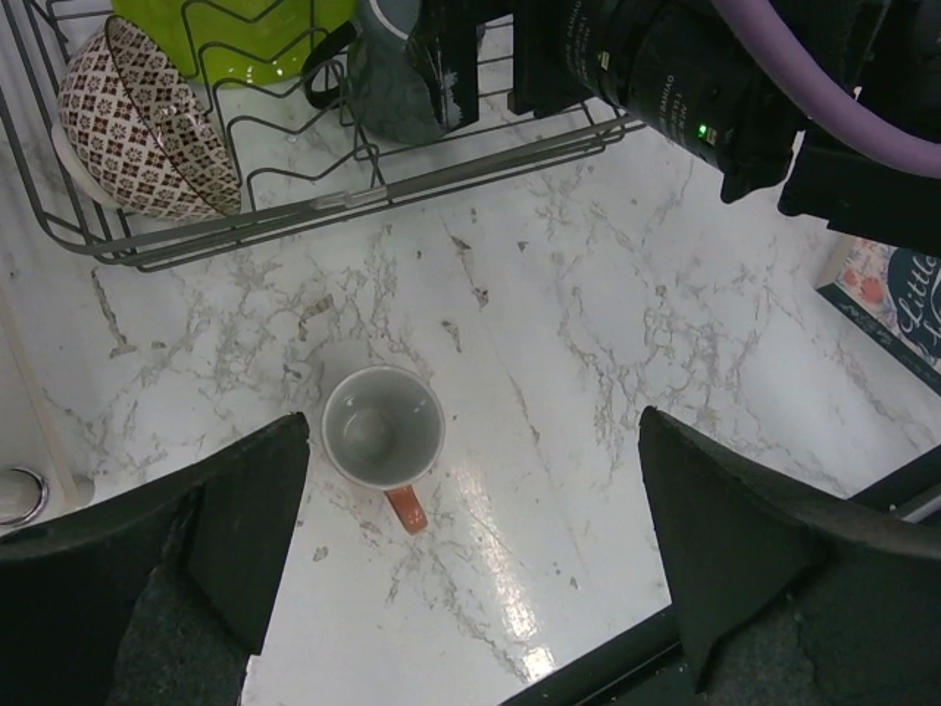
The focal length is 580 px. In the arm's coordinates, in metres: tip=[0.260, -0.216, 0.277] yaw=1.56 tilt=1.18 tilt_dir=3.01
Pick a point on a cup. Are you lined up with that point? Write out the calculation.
Cup: at (384, 418)
Where the gripper would land if it went straight down: (387, 478)
Gap right in the image ≈ 0.005 m
Gap up in the image ≈ 0.045 m
Image right, in the arm's axes = (cos(yaw), sin(yaw)) = (cos(1.56), sin(1.56)) = (0.011, 1.000)
Image up, in the arm's axes = (-sin(yaw), cos(yaw)) = (-1.000, 0.011)
Move = gap right × image right + gap up × image up = 0.005 × (0.011, 1.000) + 0.045 × (-1.000, 0.011) = (-0.045, 0.005) m
Target = tip + move = (0.260, -0.216) + (-0.045, 0.005) = (0.215, -0.211) m
Distance to move = √((-0.045)² + 0.005²) = 0.045 m
Lined up (within 0.02 m)? 0.045 ≥ 0.02, so no
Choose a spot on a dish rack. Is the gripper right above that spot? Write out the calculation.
Dish rack: at (312, 169)
Where the gripper would land if it went straight down: (387, 478)
Gap right in the image ≈ -0.057 m
Gap up in the image ≈ 0.230 m
Image right, in the arm's axes = (cos(yaw), sin(yaw)) = (cos(1.56), sin(1.56)) = (0.011, 1.000)
Image up, in the arm's axes = (-sin(yaw), cos(yaw)) = (-1.000, 0.011)
Move = gap right × image right + gap up × image up = -0.057 × (0.011, 1.000) + 0.230 × (-1.000, 0.011) = (-0.231, -0.054) m
Target = tip + move = (0.260, -0.216) + (-0.231, -0.054) = (0.029, -0.270) m
Distance to move = √((-0.231)² + (-0.054)²) = 0.237 m
Lined up (within 0.02 m)? 0.237 ≥ 0.02, so no
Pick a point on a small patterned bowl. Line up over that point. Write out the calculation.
Small patterned bowl: at (138, 131)
Where the gripper would land if it went straight down: (387, 478)
Gap right in the image ≈ -0.135 m
Gap up in the image ≈ 0.162 m
Image right, in the arm's axes = (cos(yaw), sin(yaw)) = (cos(1.56), sin(1.56)) = (0.011, 1.000)
Image up, in the arm's axes = (-sin(yaw), cos(yaw)) = (-1.000, 0.011)
Move = gap right × image right + gap up × image up = -0.135 × (0.011, 1.000) + 0.162 × (-1.000, 0.011) = (-0.163, -0.133) m
Target = tip + move = (0.260, -0.216) + (-0.163, -0.133) = (0.097, -0.349) m
Distance to move = √((-0.163)² + (-0.133)²) = 0.210 m
Already lined up (within 0.02 m)? 0.210 ≥ 0.02, so no
